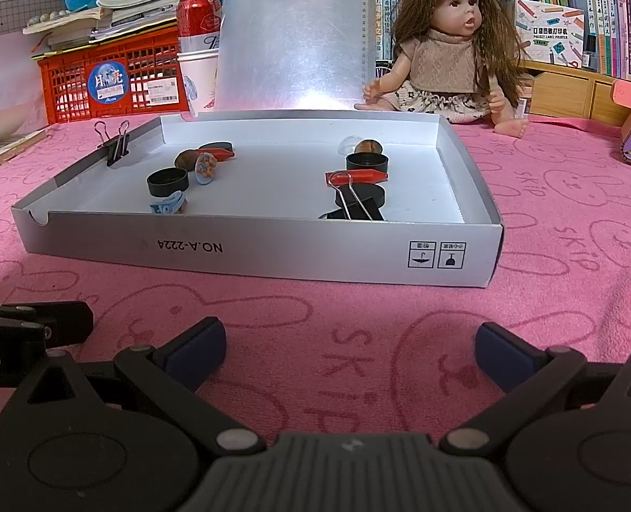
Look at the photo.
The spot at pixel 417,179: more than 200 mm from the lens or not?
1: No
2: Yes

2

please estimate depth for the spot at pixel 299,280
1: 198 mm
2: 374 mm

1

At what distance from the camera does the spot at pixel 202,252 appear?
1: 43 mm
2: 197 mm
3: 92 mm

2

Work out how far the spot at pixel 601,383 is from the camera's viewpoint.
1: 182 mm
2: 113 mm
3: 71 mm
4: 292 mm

3

